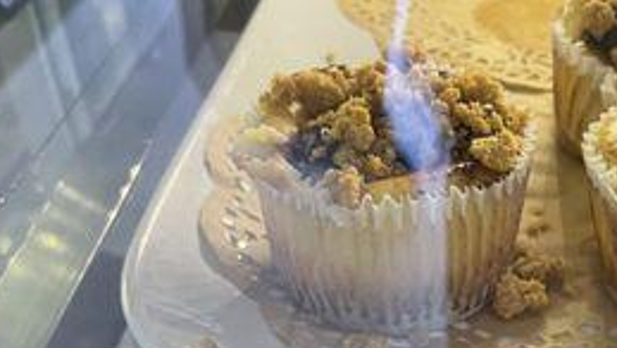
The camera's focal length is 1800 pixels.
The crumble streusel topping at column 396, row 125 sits 19in from the camera.
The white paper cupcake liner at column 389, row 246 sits 18in from the camera.
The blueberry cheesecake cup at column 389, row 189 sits 18in from the camera.
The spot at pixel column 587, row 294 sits 20in from the camera.
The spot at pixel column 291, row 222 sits 18in from the camera.
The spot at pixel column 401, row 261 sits 19in from the camera.
